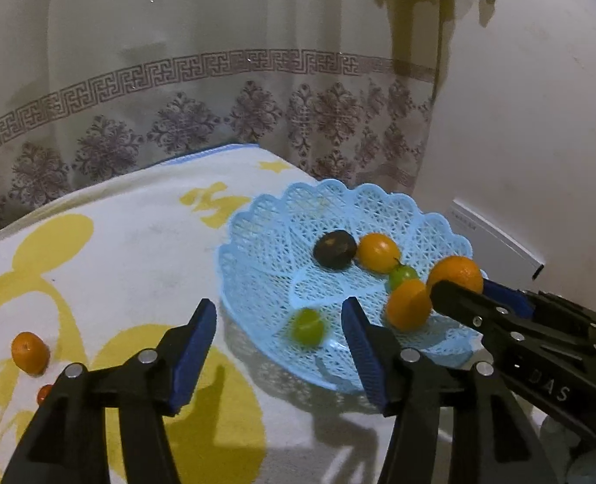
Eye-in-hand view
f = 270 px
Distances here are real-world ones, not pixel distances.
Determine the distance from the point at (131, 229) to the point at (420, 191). 97.6 cm.
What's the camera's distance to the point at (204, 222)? 28.9 cm.
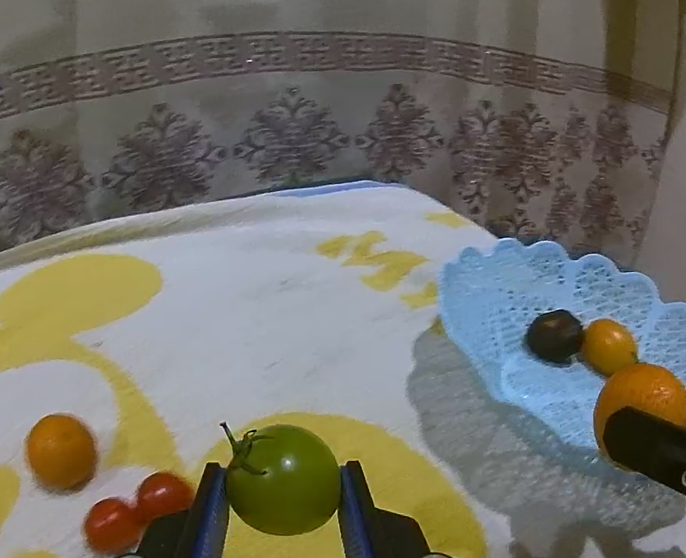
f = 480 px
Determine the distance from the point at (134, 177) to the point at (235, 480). 47.3 cm.
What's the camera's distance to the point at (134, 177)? 49.5 cm.
